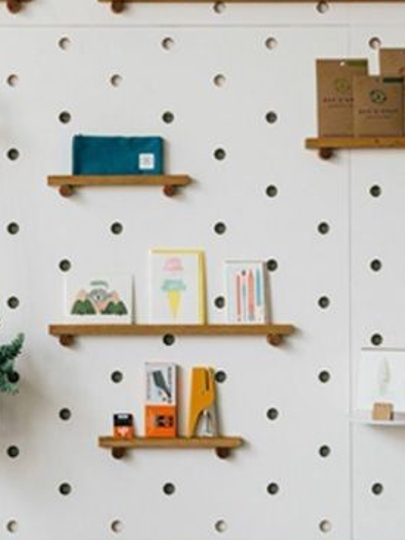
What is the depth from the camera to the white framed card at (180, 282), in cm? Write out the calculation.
Edges: (177, 249), (177, 324)
Physical size across the view: about 16.0 cm
Size in the image = 324 - 249 = 75 px
Focal length: about 1090 px
Distance from the camera = focal length * physical size / size in the image = 1090 * 16.0 / 75 = 232.5 cm
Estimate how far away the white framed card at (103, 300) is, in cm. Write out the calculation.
Edges: (64, 297), (133, 297)
Physical size across the view: about 14.7 cm
Size in the image = 133 - 64 = 69 px
Distance from the camera = focal length * physical size / size in the image = 1090 * 14.7 / 69 = 232.2 cm
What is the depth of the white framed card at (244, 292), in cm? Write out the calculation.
Edges: (245, 261), (245, 324)
Physical size across the view: about 13.5 cm
Size in the image = 324 - 261 = 63 px
Distance from the camera = focal length * physical size / size in the image = 1090 * 13.5 / 63 = 233.6 cm
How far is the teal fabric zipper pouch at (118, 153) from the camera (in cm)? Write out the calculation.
Edges: (71, 155), (165, 156)
Physical size across the view: about 19.8 cm
Size in the image = sqrt((165 - 71)^2 + (156 - 155)^2) = 94 px
Distance from the camera = focal length * physical size / size in the image = 1090 * 19.8 / 94 = 229.6 cm
